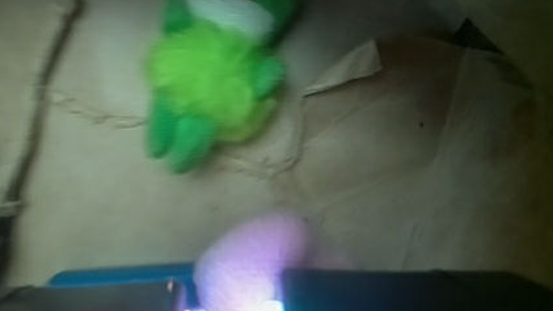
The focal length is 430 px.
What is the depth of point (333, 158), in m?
0.169
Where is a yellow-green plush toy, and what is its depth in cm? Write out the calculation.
Location: (215, 74)
Endpoints: (153, 44), (280, 83)
Apparent size = sqrt((280 - 153)^2 + (83 - 44)^2) = 133 px
Physical size: about 4.4 cm
Depth = focal length * physical size / apparent size = 430 * 4.4 / 133 = 14.2 cm
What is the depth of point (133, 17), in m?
0.179
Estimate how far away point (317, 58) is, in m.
0.163
